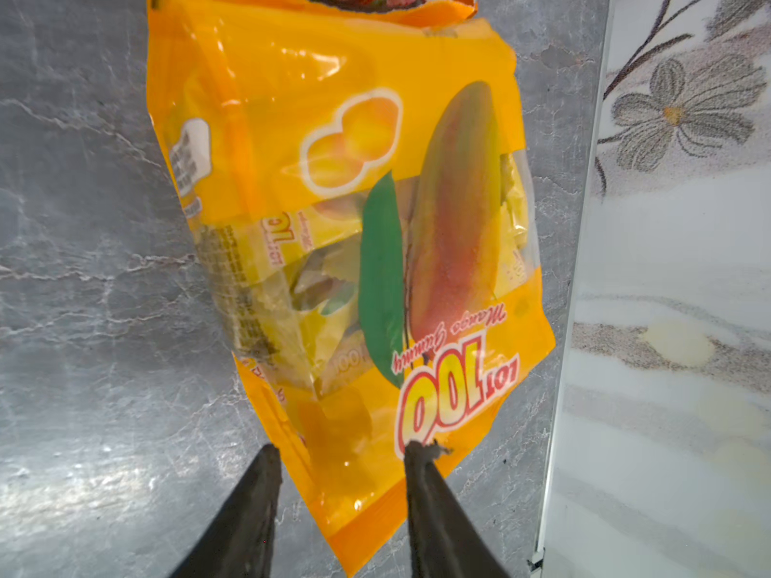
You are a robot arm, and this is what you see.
sideways and vertical correction to aim the gripper at the yellow mango snack packet?
Answer: Right by 0.0 in and up by 3.2 in
After a 0.7 in push forward along its pointing axis, is the end effector still shy of the yellow mango snack packet? Yes or no?
Answer: Yes
